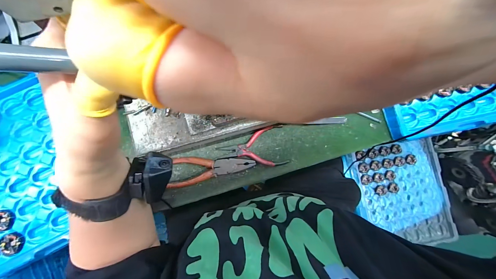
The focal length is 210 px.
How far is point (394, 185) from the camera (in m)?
0.640
